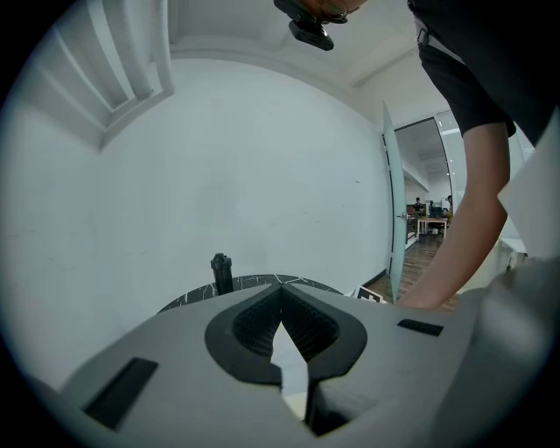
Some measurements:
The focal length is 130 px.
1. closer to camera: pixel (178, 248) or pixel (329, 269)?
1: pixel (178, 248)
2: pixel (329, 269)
1
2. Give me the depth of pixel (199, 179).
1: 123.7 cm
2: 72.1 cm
2
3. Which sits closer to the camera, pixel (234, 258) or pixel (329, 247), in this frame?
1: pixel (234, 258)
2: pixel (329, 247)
1
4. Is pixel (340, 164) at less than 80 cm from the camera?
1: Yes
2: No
2
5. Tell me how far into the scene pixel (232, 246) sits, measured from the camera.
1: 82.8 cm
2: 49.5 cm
1
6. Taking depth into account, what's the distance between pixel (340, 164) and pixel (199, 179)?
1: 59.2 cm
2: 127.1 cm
2
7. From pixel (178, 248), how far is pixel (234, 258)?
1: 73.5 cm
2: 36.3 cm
2
